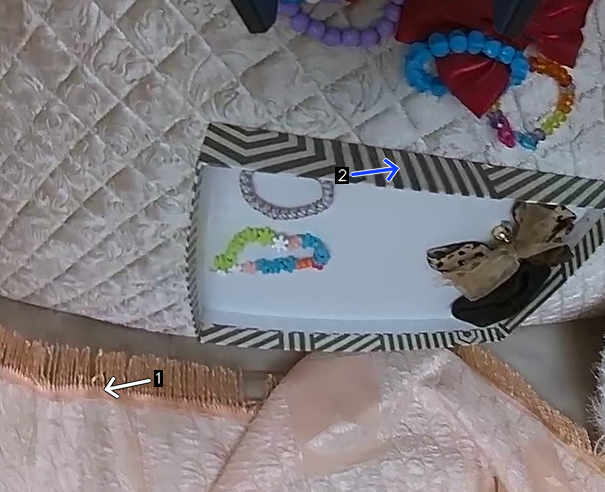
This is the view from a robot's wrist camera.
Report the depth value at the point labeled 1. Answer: 0.400 m
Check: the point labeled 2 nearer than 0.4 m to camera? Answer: yes
